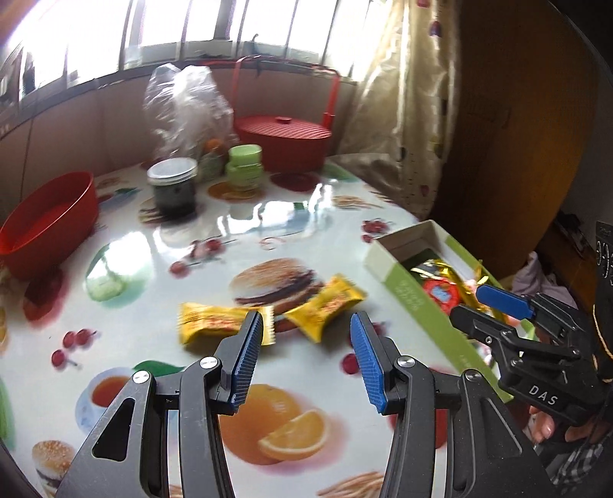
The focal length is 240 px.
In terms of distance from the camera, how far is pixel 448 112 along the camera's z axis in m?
0.528

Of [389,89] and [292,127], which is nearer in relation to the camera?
[292,127]

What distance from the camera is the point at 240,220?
29.7 centimetres

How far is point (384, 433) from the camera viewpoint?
0.463 feet

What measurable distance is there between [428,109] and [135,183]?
792 millimetres

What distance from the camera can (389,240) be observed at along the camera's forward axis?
0.277m

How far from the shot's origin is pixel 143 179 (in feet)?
1.124

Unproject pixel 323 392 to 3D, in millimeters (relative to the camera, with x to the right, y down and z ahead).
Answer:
(15, 106, 164)

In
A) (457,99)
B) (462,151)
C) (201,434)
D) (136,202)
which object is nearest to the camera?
(201,434)

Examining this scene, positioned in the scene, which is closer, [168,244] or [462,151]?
[168,244]

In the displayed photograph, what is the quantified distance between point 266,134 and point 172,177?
197mm

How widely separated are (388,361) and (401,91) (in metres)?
0.767

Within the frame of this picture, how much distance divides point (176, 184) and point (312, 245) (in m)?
0.194

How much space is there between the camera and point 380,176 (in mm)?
662

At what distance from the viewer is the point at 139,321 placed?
17.0 centimetres

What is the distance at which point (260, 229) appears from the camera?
0.957ft

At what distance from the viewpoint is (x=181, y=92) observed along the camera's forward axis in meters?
0.266

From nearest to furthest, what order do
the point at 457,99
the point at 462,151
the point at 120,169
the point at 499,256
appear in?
the point at 120,169 < the point at 457,99 < the point at 462,151 < the point at 499,256

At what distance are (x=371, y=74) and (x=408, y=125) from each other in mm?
230

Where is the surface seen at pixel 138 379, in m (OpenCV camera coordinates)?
(-0.060, 0.044, 0.061)

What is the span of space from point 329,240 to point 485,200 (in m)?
0.867

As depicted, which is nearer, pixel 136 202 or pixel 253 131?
pixel 136 202

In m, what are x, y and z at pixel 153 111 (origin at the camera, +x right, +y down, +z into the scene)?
(-0.263, -0.254, 0.289)
